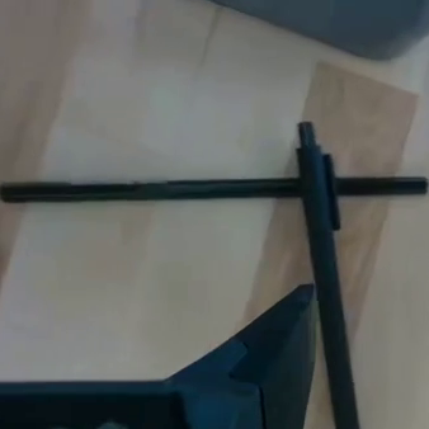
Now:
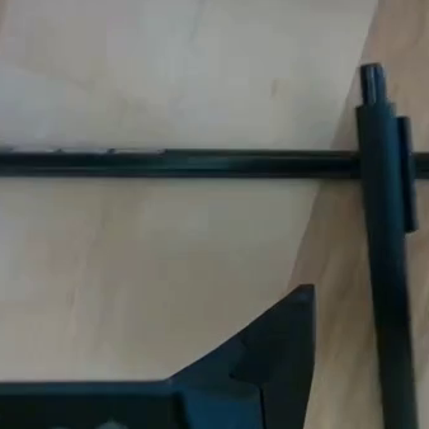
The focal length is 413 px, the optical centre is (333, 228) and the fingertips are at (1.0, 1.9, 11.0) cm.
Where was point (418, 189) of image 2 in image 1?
[341, 203]
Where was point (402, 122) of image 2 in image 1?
[327, 158]
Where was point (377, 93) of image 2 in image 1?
[309, 140]
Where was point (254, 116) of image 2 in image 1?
[229, 156]
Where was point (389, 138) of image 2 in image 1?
[318, 169]
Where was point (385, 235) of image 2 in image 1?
[321, 240]
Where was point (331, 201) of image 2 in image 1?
[282, 214]
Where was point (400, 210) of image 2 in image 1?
[327, 217]
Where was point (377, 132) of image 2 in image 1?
[311, 165]
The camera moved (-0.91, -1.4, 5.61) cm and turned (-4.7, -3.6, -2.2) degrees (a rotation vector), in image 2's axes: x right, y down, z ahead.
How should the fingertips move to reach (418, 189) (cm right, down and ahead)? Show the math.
Same point in image 1: (341, 203)
Lens distortion: small
Corrected for the turn = (341, 203) rotated by (4.7, 3.6, 2.2) degrees = (369, 169)
Disparity in x = 369 − 418 = -49 px
Pixels from centre = 369 − 333 = 36 px
Depth = (focal length × move right − pixels from centre × move ahead) / disparity = (413 × (-0.91) − 36 × 5.61) / (-49) = (-375.83 − 201.96) / (-49) = -577.79 / (-49) = 11.8 cm
Right of the camera = (x − centre x) × depth / focal length = (418 − 333) × 11.8 / 413 = 2.4 cm
Down from the camera = (y − centre y) × depth / focal length = (189 − 228) × 11.8 / 413 = -1.1 cm
From the fingertips = (right, down, depth) − fingertips = (2.4, -1.1, 11.8) − (1.0, 1.9, 11.0) = (1.4, -3.0, 0.8) cm
Between the fingers? no
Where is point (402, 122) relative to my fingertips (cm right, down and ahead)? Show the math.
Same point in image 1: (327, 158)
Lens distortion: small
Corrected for the turn = (327, 158) rotated by (4.7, 3.6, 2.2) degrees = (357, 123)
Disparity in x = 357 − 402 = -45 px
Pixels from centre = 357 − 333 = 24 px
Depth = (focal length × move right − pixels from centre × move ahead) / disparity = (413 × (-0.91) − 24 × 5.61) / (-45) = (-375.83 − 134.64) / (-45) = -510.47 / (-45) = 11.3 cm
Right of the camera = (x − centre x) × depth / focal length = (402 − 333) × 11.3 / 413 = 1.9 cm
Down from the camera = (y − centre y) × depth / focal length = (122 − 228) × 11.3 / 413 = -2.9 cm
From the fingertips = (right, down, depth) − fingertips = (1.9, -2.9, 11.3) − (1.0, 1.9, 11.0) = (0.9, -4.8, 0.3) cm
Between the fingers? no
